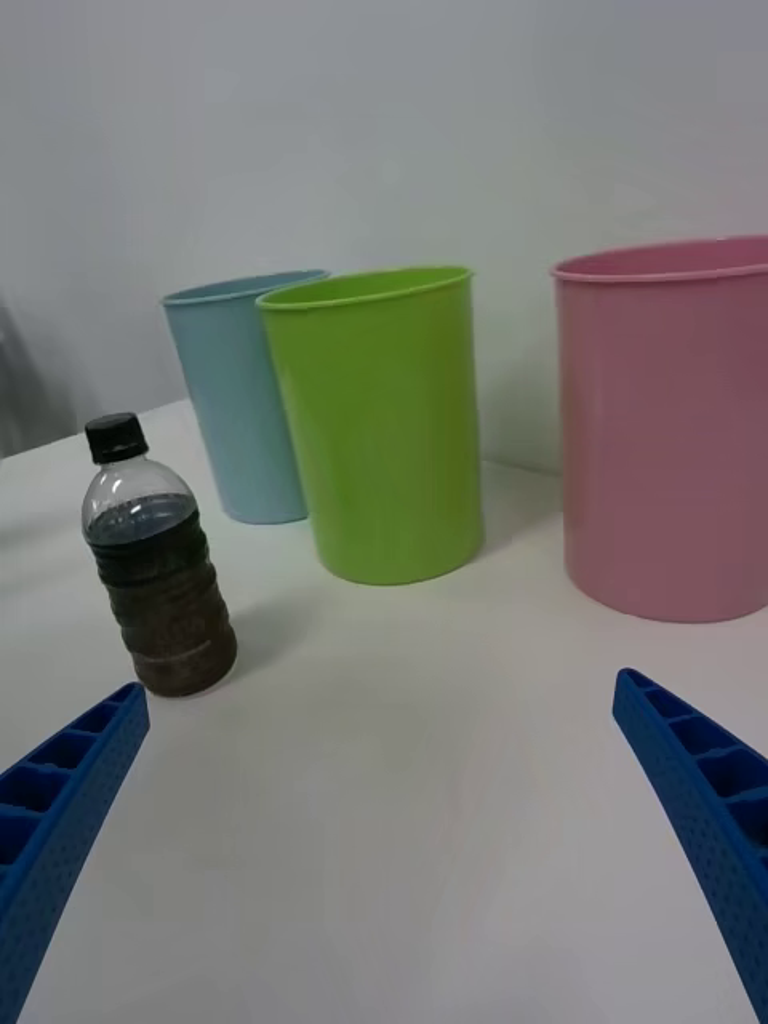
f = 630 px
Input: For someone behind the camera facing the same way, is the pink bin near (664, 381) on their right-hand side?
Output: Yes.
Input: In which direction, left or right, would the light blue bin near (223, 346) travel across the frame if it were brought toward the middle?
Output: Right.
